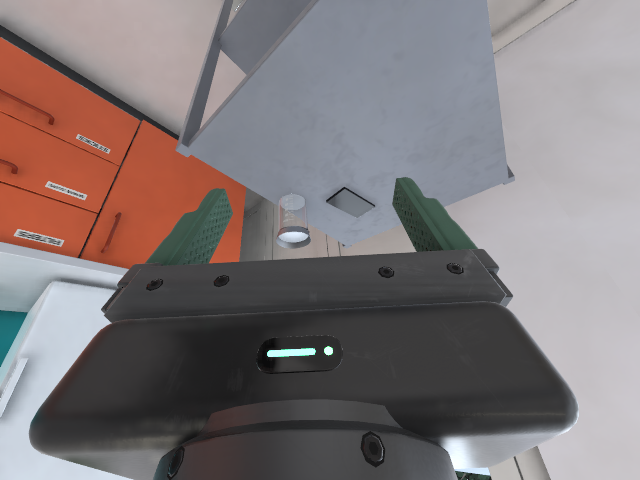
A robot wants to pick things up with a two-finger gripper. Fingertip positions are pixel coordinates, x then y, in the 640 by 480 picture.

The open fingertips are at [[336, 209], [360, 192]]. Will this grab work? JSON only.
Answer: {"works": true}

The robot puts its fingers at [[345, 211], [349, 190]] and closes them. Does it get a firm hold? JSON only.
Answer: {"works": false, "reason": "too_narrow"}

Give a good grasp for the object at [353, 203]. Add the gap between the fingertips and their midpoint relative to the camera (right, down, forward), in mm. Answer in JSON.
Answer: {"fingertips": [[336, 210], [363, 193]], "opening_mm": 90, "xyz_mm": [76, -97, 614]}

